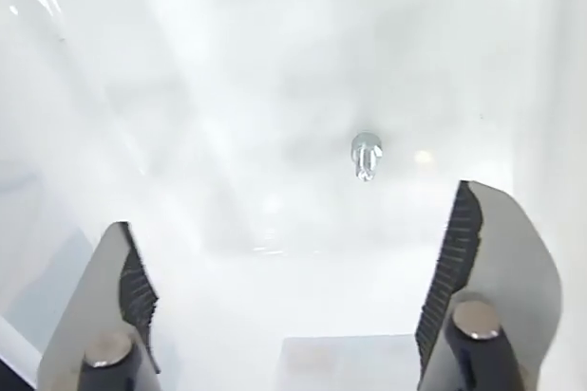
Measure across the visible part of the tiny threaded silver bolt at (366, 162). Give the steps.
True span: about 2.0 cm
Edges: (366, 132), (366, 180)
Span in pixels = 180 - 132 = 48 px
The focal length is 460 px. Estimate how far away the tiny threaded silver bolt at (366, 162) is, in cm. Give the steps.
Distance from the camera = focal length * true span / span in pixels = 460 * 2.0 / 48 = 19.2 cm
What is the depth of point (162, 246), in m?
0.243
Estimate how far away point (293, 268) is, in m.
0.245
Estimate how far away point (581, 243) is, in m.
0.209
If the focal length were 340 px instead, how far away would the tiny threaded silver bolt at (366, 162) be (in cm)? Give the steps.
Distance from the camera = focal length * true span / span in pixels = 340 * 2.0 / 48 = 14.2 cm
